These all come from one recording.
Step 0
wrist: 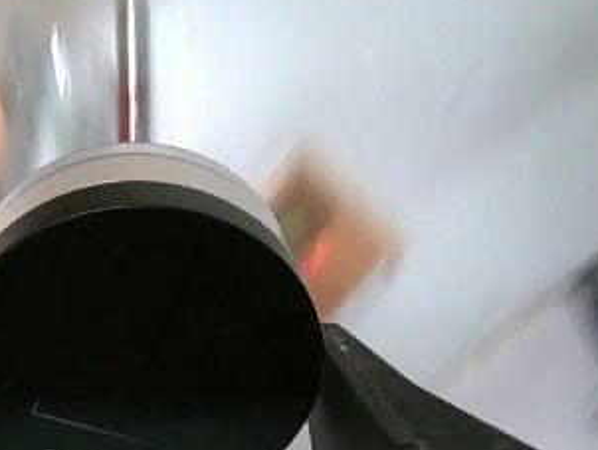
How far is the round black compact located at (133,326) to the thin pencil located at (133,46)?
24.6 centimetres.
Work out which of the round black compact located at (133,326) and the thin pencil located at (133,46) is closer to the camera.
The round black compact.
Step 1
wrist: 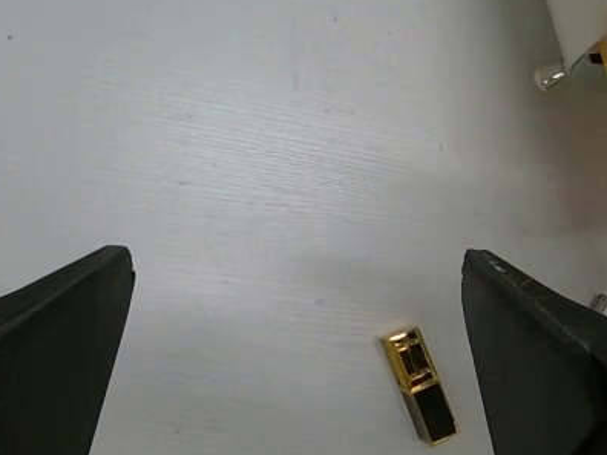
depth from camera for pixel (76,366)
12.0 centimetres.
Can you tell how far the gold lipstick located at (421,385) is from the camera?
39.9 centimetres.
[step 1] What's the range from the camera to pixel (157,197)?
40.9 centimetres.
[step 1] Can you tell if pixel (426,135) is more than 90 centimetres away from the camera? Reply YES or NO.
NO.
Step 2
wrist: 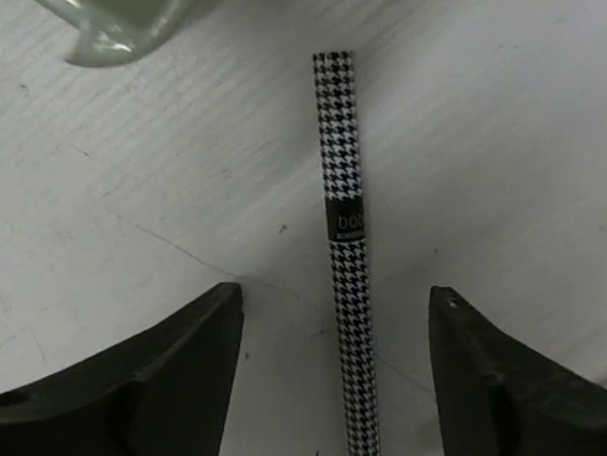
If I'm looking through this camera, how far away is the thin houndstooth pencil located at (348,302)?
15.2 centimetres.
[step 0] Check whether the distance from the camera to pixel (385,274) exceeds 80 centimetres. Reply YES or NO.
NO.
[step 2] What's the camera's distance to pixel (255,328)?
15.7 centimetres.
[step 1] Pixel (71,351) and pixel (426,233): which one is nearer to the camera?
Pixel (71,351).
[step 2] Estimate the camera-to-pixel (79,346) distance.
16.0 centimetres.
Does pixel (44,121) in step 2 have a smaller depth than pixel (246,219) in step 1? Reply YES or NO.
YES.
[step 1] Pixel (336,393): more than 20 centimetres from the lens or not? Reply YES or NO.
YES.
